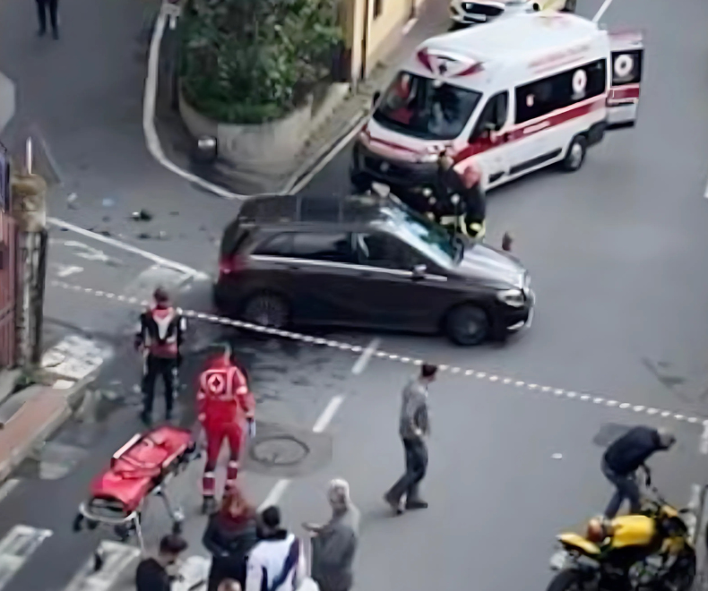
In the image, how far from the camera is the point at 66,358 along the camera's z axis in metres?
22.6

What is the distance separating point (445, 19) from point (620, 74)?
8490 millimetres

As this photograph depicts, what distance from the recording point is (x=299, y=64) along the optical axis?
3050cm

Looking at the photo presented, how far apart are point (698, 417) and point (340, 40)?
38.8 feet

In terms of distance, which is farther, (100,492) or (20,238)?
(20,238)

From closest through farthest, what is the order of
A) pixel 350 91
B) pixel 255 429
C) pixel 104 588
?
pixel 104 588
pixel 255 429
pixel 350 91

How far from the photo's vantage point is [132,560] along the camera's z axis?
18437 mm

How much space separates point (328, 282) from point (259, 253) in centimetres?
81

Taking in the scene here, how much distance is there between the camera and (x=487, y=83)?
2906 centimetres

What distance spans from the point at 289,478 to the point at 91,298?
4.93 m

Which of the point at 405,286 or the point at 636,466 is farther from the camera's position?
the point at 405,286

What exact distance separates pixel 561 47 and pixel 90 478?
12.8 metres

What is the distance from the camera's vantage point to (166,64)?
3358 cm

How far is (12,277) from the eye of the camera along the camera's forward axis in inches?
848

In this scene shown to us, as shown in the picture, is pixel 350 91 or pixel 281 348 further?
pixel 350 91

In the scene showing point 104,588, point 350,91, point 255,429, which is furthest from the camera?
point 350,91

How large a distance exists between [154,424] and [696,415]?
5.71 meters

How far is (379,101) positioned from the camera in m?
29.9

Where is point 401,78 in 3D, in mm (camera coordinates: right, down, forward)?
(643, -2966, 29514)

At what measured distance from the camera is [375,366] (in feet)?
75.8

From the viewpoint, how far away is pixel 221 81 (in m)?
29.8

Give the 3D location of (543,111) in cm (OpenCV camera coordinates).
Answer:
(263, -256, 2996)

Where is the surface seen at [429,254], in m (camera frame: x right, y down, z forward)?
(0.84, -0.45, 23.86)
